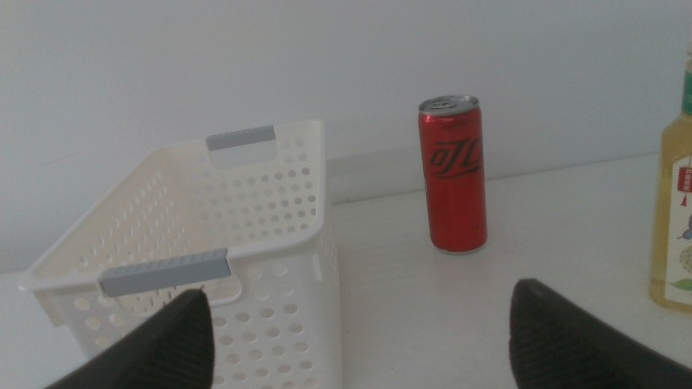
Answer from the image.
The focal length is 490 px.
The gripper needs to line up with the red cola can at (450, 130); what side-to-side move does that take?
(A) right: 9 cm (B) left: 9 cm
A
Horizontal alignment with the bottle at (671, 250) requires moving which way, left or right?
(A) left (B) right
B
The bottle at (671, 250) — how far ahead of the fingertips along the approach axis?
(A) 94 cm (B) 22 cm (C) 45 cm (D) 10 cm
B
